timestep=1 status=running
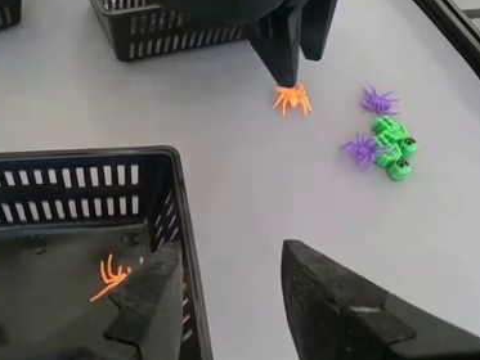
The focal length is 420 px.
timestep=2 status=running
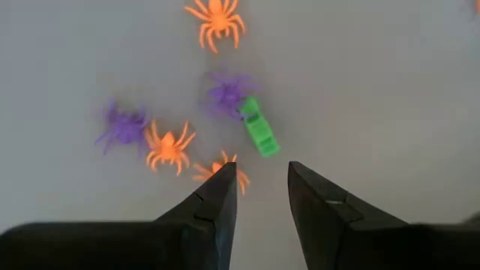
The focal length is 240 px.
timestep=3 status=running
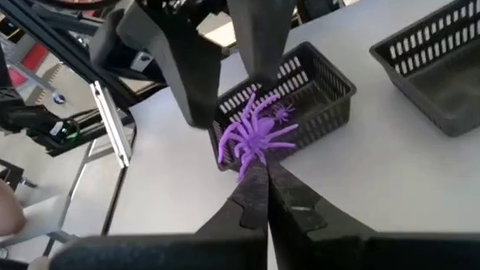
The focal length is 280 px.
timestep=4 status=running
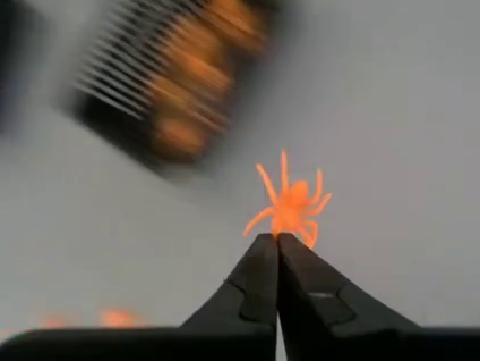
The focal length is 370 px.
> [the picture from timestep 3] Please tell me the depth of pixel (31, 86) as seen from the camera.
3068 mm
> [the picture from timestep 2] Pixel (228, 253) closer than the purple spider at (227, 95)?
yep
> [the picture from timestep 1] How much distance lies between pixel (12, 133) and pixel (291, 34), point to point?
183 mm
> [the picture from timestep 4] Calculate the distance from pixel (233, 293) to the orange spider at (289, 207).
174 mm
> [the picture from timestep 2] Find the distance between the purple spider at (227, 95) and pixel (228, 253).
89 mm
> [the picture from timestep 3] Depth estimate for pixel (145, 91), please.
531 mm
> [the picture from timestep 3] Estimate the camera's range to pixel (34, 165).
2618 mm
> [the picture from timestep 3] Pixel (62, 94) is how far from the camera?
3339 mm
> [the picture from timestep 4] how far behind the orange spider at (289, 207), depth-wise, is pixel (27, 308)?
79 mm
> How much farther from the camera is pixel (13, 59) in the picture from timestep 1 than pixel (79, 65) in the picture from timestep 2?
163 mm
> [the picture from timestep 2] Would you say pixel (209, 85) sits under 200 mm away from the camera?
yep
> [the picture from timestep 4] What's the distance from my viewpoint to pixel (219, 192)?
260 mm
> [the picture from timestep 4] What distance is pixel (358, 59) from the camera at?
236 mm
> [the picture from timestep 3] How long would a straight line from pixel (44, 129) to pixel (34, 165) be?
2579 mm
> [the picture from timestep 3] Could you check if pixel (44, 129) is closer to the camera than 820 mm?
yep
